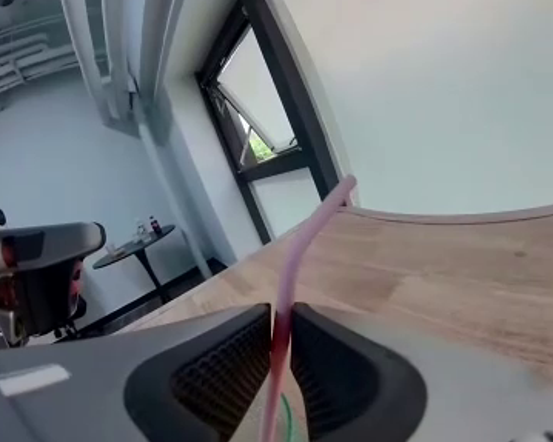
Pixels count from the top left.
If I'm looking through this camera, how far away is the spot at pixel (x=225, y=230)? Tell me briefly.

It's 1.750 m away.

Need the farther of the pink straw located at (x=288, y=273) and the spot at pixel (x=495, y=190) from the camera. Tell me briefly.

Farther: the spot at pixel (x=495, y=190)

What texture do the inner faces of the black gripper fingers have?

A fine grid of small bumps

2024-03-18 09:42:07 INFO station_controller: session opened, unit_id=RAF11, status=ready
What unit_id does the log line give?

The unit_id in the log line is RAF11.

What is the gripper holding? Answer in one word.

Straw

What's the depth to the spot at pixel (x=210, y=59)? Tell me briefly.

Somewhere near 1.330 m.

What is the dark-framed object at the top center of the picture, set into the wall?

It is a window with a dark frame.

